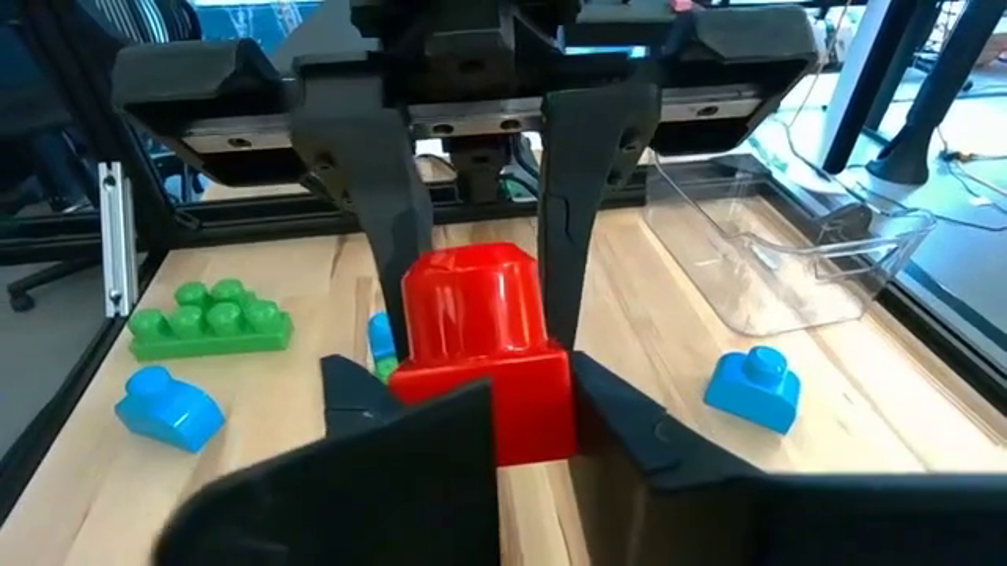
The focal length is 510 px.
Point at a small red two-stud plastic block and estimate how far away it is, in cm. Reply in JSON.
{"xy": [469, 285], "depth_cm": 9.3}
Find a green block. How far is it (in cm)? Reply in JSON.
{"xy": [222, 321], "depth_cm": 43.0}
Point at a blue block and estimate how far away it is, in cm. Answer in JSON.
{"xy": [752, 392], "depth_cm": 37.7}
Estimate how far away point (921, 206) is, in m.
2.303
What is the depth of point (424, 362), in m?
0.093
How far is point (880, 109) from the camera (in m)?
2.498
